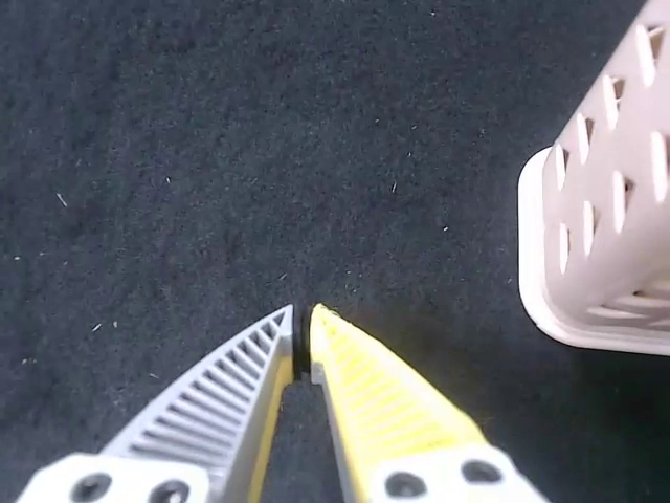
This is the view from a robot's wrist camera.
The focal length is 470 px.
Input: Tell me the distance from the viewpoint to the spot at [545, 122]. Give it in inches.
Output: The depth is 7.5 inches.
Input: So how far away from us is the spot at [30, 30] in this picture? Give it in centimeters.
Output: 21.7 centimeters from the camera.
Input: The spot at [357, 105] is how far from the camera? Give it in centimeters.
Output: I'd say 19.5 centimeters.
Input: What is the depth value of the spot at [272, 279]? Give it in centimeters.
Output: 17.1 centimeters, roughly.
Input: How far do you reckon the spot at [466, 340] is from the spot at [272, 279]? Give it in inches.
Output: Somewhere around 2.8 inches.
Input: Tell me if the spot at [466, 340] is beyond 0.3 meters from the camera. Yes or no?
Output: No
